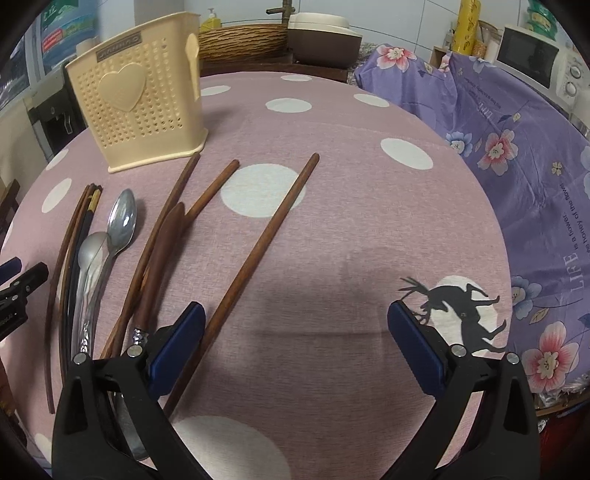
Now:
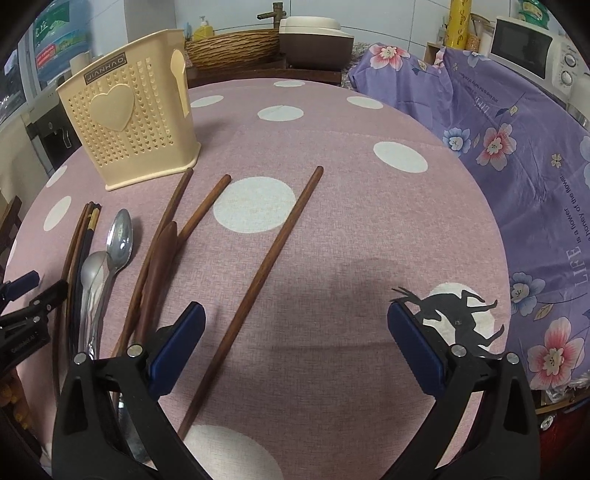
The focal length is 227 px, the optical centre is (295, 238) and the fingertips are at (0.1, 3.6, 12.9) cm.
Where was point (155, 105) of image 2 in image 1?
[167, 86]
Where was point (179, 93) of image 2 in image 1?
[191, 77]
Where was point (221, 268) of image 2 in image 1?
[228, 251]
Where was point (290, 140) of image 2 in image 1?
[299, 130]
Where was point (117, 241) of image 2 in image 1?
[118, 221]
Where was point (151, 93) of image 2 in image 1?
[164, 74]
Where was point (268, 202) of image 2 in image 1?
[278, 188]
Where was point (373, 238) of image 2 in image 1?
[382, 228]
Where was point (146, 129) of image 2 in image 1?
[155, 110]
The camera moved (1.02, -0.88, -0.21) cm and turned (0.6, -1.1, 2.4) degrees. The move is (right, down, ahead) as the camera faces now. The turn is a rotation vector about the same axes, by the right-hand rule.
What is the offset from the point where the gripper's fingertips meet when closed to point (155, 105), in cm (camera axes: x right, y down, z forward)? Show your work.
In image 1: (167, 86)
Lens distortion: too large to triangulate
Depth by eye ≈ 15.4 cm
Right of the camera ≈ -13.0 cm
Down from the camera ≈ -12.4 cm
Offset = (right, down, depth) − fingertips = (-13.0, -12.4, 15.4) − (0.1, 3.6, 12.9) = (-13.1, -16.0, 2.5) cm
Would closing now pinch that exact spot? no
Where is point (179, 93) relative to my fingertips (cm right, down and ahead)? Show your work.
In image 1: (191, 77)
Lens distortion: too large to triangulate
Depth by eye ≈ 16.7 cm
Right of the camera ≈ -11.3 cm
Down from the camera ≈ -14.1 cm
Offset = (right, down, depth) − fingertips = (-11.3, -14.1, 16.7) − (0.1, 3.6, 12.9) = (-11.4, -17.7, 3.8) cm
Would closing now pinch that exact spot? no
